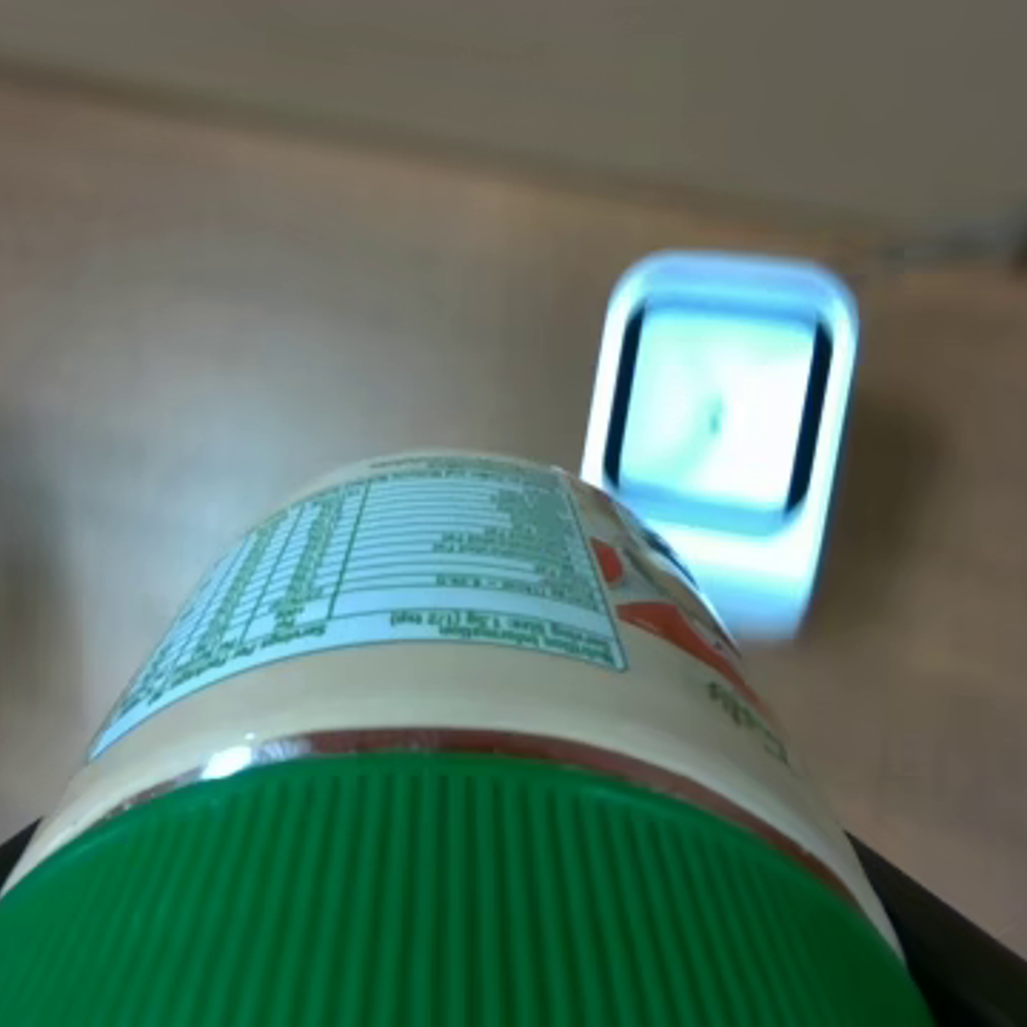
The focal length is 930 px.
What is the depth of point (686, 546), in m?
0.33
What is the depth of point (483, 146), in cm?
47.4
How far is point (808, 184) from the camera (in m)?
0.41
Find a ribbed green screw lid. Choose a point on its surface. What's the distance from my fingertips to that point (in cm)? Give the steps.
Where the fingertips would meet: at (437, 850), depth: about 9.5 cm
Ribbed green screw lid: at (426, 888), depth: about 5.2 cm
Forward = object depth - fingertip depth = 5.2 - 9.5 = -4.3 cm
Right of the fingertips: about -0.1 cm
Down from the fingertips: about -1.4 cm
Distance = sqrt(forward^2 + right^2 + down^2) = sqrt((-4.3)^2 + (-0.1)^2 + (-1.4)^2) = 4.5 cm
